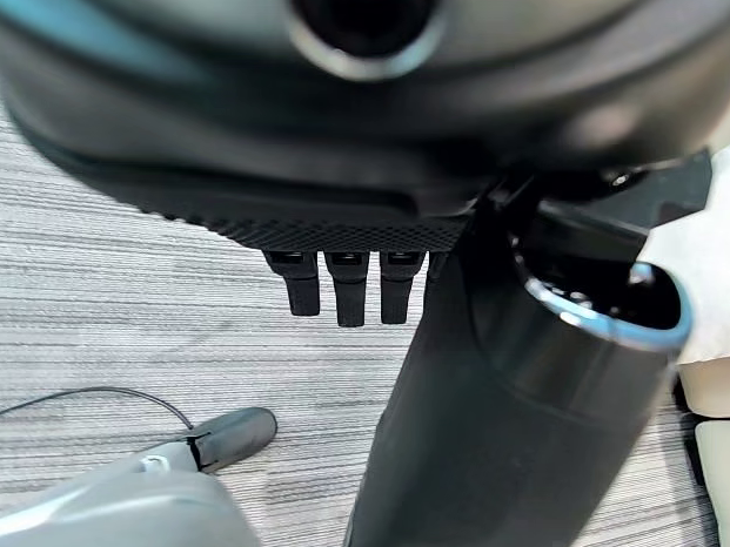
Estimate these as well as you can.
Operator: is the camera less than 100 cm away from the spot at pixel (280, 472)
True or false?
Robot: True
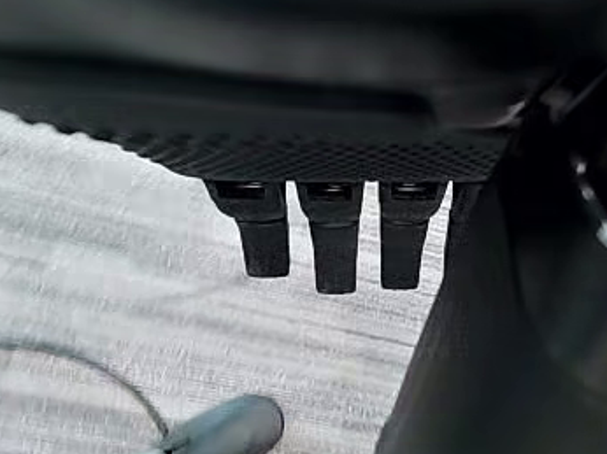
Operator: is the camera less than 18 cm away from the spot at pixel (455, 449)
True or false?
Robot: True
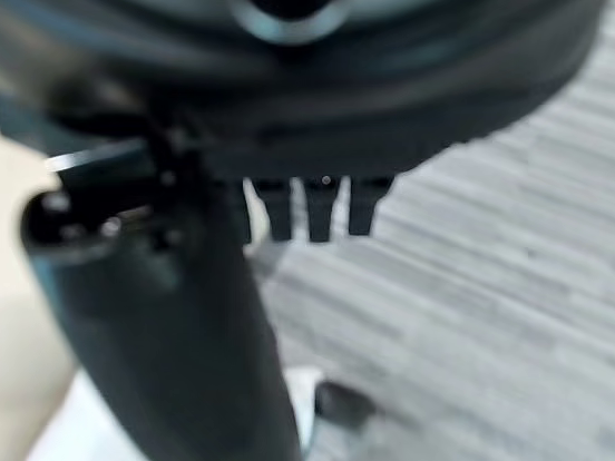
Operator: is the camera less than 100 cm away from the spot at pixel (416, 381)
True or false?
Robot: True
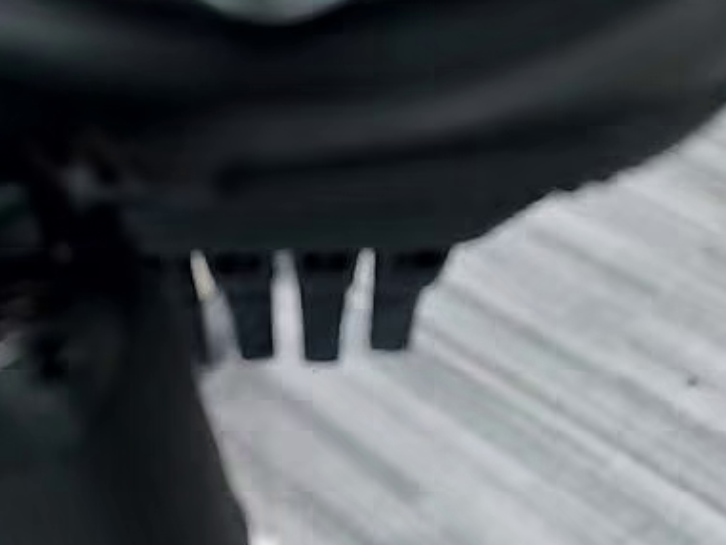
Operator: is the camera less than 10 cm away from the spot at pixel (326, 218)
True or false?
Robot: True
